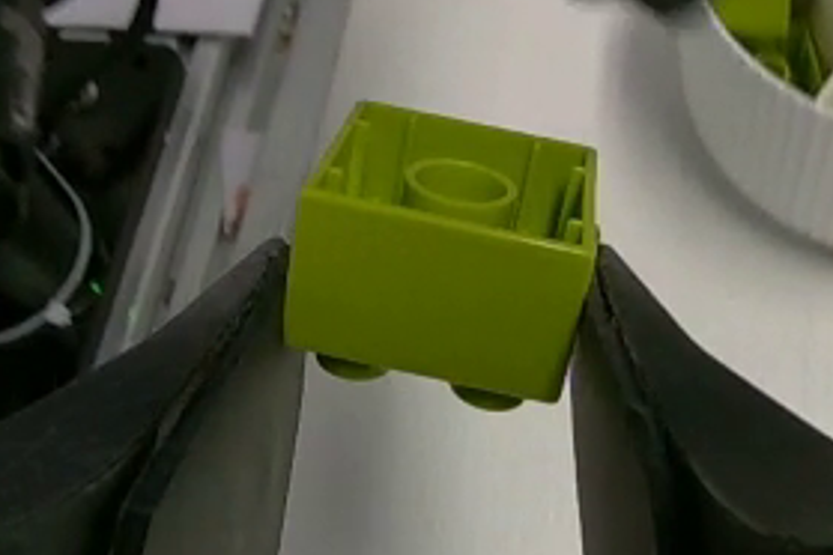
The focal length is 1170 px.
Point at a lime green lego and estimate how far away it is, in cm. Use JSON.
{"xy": [443, 231], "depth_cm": 12.1}
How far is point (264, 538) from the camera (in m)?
0.122
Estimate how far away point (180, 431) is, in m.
0.089
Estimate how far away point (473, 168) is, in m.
0.142
